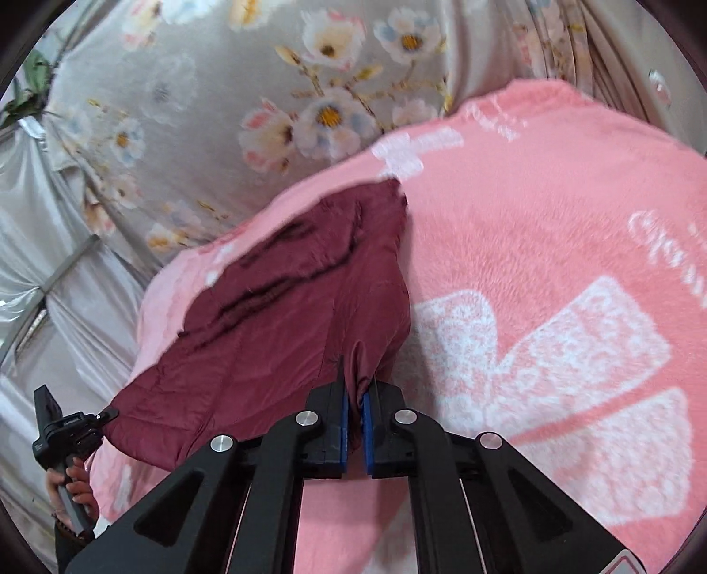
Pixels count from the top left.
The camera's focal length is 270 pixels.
closer to camera (the floral sheet seen at <265, 88> vs the pink bow-print blanket seen at <553, 247>) = The pink bow-print blanket.
the spot at pixel <249, 330> depth from viewpoint = 30.7 centimetres.
foreground pick, the spot at pixel <313, 78> vs the spot at pixel <390, 507> = The spot at pixel <390, 507>.
depth to the spot at pixel <522, 281> = 17.4 centimetres.
measured depth of the spot at pixel <324, 286> = 28.8 centimetres.
the spot at pixel <420, 360> vs the spot at pixel <189, 153> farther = The spot at pixel <189, 153>.
